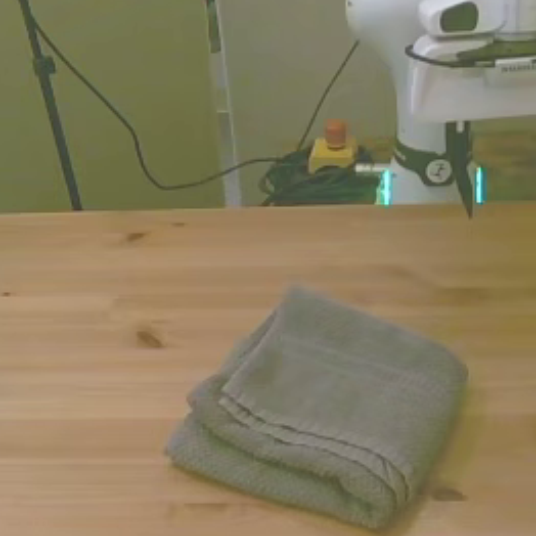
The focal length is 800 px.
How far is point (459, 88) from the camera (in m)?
0.708
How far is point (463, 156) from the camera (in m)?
0.744
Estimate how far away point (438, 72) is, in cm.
70.1
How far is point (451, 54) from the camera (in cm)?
68.7
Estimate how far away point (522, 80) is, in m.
0.705
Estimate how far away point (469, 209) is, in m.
0.769
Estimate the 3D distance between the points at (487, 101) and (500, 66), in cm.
3.1
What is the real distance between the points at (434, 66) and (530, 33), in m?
0.084
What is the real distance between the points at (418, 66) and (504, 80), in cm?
7.8
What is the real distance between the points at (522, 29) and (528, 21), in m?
0.008
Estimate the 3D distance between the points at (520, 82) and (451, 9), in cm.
9.3
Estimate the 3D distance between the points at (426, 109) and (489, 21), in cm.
9.3
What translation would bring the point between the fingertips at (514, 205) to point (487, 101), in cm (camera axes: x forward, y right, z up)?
-6.7, -4.0, 8.7
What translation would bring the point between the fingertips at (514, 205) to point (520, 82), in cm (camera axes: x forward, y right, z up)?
-7.4, -1.3, 10.2
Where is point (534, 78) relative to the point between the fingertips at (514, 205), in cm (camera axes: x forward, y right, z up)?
-7.5, -0.1, 10.5
